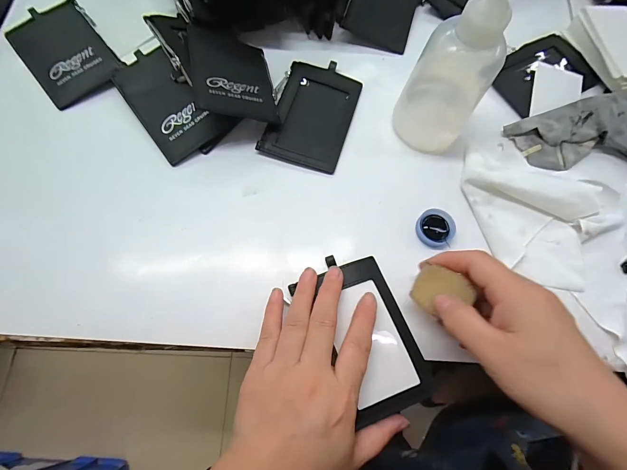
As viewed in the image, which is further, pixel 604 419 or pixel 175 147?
pixel 175 147

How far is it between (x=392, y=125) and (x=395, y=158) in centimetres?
3.7

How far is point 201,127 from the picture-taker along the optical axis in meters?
0.293

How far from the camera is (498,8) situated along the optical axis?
206mm

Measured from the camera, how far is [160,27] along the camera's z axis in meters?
0.297

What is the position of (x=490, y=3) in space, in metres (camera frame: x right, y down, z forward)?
(0.111, -0.145, 0.205)

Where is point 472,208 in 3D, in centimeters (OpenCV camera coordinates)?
(13.9, -2.3, 28.6)

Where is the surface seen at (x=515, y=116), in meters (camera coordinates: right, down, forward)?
(0.200, -0.118, 0.325)

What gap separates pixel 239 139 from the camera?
303 mm

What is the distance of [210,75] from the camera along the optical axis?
0.921 feet

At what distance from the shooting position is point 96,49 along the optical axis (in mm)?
315

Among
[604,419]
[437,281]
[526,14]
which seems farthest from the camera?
[526,14]

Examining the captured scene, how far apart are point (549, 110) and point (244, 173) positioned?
0.986 ft

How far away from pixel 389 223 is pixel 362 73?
16.6 centimetres

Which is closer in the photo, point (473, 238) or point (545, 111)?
point (473, 238)

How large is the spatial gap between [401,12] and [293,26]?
118mm

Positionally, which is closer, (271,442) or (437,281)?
(271,442)

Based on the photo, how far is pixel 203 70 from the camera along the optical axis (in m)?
0.281

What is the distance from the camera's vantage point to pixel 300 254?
271mm

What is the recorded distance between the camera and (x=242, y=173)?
0.962ft

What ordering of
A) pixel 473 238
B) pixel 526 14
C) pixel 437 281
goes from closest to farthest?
pixel 437 281 → pixel 473 238 → pixel 526 14

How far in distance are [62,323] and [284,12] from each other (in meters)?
0.455

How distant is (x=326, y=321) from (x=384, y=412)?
76 millimetres
